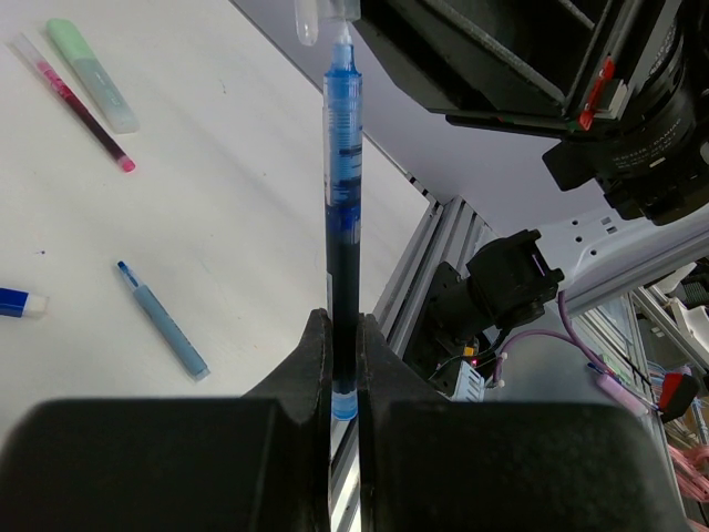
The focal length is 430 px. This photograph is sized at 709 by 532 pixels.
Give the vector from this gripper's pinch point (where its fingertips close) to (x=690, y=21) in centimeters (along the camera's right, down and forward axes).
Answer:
(13.8, -12.0, 2.5)

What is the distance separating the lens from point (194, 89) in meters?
0.471

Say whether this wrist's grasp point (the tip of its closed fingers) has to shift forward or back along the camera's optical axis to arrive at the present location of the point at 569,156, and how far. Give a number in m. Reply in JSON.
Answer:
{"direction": "forward", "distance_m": 0.078}

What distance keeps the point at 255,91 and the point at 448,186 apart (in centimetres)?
37.9

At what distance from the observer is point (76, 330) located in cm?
27.7

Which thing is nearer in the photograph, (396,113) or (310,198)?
(310,198)

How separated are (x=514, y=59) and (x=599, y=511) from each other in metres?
0.103

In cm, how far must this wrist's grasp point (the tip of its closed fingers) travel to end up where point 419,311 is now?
36.9

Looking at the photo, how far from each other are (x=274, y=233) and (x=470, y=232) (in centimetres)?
39.6

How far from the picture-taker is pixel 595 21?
11.5 cm

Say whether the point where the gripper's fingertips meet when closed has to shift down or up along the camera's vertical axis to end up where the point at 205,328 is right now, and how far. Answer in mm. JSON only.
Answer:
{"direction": "down", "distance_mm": 26}

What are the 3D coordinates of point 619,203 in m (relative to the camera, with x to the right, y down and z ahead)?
(0.157, -0.040, 0.254)

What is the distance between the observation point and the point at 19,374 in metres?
0.246

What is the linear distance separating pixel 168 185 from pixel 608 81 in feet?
1.166

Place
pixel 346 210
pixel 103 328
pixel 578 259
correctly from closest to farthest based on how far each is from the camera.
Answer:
1. pixel 346 210
2. pixel 103 328
3. pixel 578 259

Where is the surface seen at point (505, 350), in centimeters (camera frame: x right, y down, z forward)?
(20.1, 10.8, 57.8)

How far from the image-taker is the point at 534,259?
0.426 metres

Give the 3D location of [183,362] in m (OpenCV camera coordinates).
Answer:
(-0.124, 0.067, 0.310)

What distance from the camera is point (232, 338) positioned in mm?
345

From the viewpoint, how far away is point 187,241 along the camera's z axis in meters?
0.366

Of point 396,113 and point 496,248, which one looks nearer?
point 496,248

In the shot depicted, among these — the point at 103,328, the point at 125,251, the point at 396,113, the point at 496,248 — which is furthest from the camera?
the point at 396,113

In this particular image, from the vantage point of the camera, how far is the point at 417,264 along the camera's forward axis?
1.893ft

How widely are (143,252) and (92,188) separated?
6.4cm

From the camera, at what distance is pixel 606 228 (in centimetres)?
40.6

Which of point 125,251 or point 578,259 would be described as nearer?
point 125,251

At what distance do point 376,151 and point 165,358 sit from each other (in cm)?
47.0
